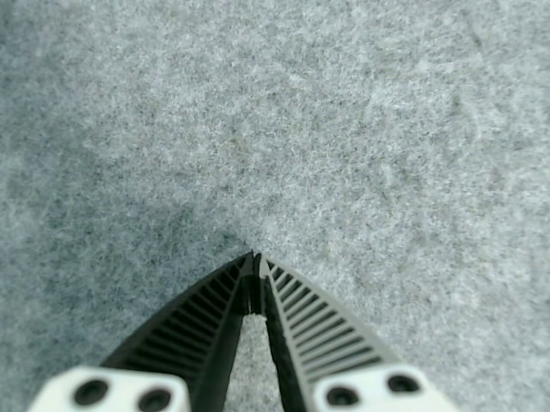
Question: Please tell me the depth of the point at x=176, y=88 as seen from the camera.
Answer: 15.2 cm

Question: Report the point-to-point distance between the point at x=338, y=88 and the point at x=220, y=106.
Answer: 4.5 cm

Question: Can you tell how far the point at x=377, y=196 is from the camera?
Answer: 15.0 cm

Question: For this image, determine the depth of the point at x=171, y=80.
Answer: 15.2 cm

Question: So how far away from us is the point at x=435, y=154 in this picture?
Answer: 14.5 cm

